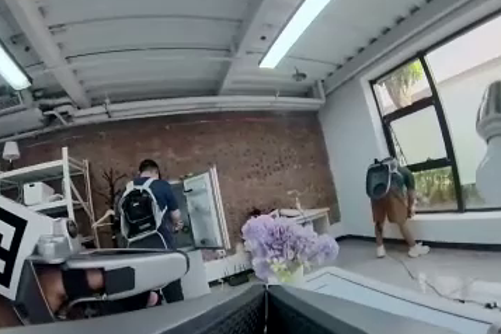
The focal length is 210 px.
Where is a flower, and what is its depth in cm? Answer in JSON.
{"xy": [288, 246], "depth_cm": 33.8}
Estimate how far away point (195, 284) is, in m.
2.252
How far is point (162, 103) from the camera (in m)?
2.422
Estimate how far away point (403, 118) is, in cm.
278.3
